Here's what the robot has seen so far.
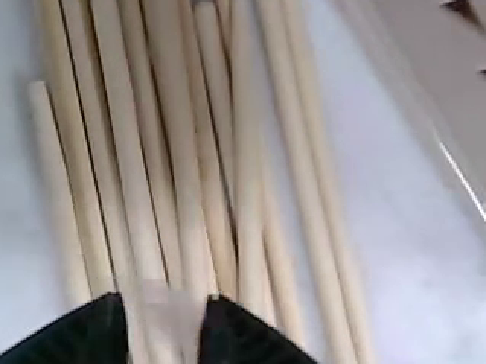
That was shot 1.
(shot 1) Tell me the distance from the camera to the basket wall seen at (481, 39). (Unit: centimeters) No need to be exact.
around 13 cm
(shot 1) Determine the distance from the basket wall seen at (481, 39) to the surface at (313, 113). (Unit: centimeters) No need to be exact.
around 4 cm
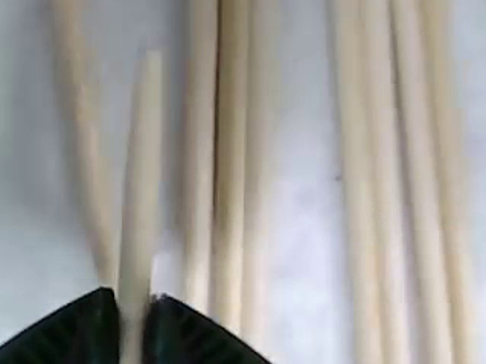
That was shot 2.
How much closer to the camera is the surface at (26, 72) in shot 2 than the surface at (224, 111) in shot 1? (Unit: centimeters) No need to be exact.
3 cm
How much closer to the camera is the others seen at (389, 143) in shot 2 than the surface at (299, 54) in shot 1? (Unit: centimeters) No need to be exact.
2 cm
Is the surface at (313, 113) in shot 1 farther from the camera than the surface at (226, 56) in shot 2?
yes
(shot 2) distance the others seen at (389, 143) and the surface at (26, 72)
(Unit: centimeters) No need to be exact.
around 7 cm
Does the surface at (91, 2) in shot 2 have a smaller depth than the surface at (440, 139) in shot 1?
yes
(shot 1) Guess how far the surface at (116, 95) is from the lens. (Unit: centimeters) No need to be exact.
around 15 cm
